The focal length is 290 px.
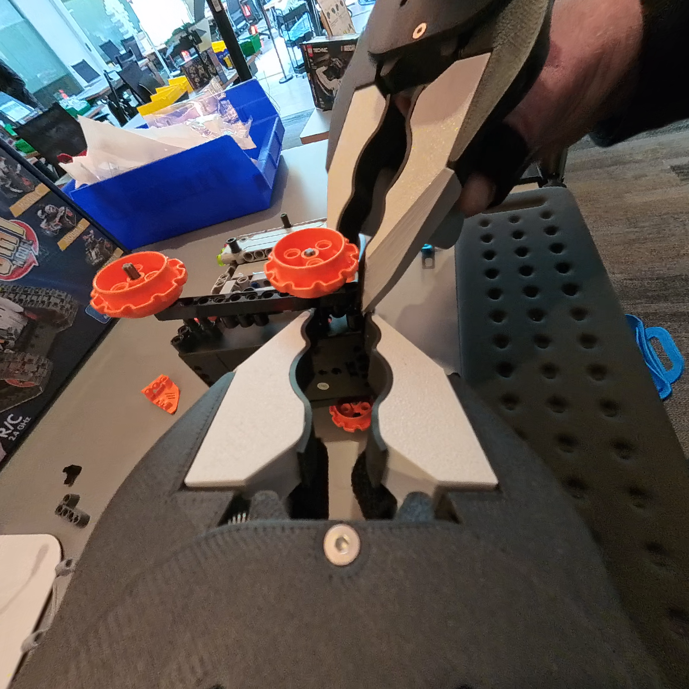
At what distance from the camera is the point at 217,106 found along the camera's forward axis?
1.536 ft

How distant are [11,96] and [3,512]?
220.97 inches

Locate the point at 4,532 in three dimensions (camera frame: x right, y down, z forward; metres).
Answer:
(-0.286, 0.158, 0.243)

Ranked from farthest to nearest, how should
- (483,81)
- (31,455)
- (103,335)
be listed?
1. (103,335)
2. (31,455)
3. (483,81)

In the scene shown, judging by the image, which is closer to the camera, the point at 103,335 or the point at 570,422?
the point at 570,422

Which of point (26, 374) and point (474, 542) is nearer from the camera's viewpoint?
point (474, 542)

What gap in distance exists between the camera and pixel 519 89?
10.0 centimetres

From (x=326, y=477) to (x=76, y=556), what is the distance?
0.652 ft

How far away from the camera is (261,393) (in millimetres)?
86

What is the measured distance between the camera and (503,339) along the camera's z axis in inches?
7.82

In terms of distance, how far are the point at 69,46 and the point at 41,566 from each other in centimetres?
791.6

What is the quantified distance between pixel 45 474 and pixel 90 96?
549.5 centimetres

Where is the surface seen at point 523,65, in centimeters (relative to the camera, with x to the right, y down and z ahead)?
(5.9, -9.2, 9.5)

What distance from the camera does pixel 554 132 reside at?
0.143 meters

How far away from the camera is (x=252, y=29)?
451.0 cm

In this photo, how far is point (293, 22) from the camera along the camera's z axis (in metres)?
4.124

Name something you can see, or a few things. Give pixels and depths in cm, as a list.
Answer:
- kit box (29, 298): 29.7 cm
- black perforated chair seat (540, 317): 19.8 cm
- blue bin (179, 186): 38.7 cm

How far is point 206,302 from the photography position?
141 mm
